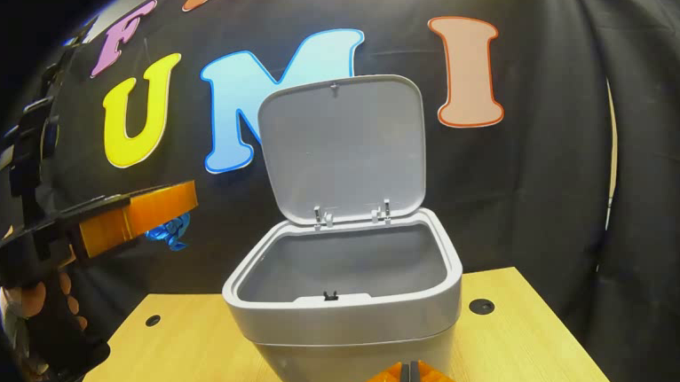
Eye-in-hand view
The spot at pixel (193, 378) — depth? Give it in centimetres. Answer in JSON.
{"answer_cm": 37.9}

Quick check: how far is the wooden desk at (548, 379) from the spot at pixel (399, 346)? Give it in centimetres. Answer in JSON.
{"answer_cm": 29.7}

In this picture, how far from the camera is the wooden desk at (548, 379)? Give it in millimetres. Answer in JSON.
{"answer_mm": 230}

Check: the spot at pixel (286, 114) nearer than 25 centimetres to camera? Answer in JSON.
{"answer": false}

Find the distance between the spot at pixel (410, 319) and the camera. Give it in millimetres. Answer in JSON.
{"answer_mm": 173}

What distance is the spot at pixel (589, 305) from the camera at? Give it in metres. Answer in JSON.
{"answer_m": 0.432}

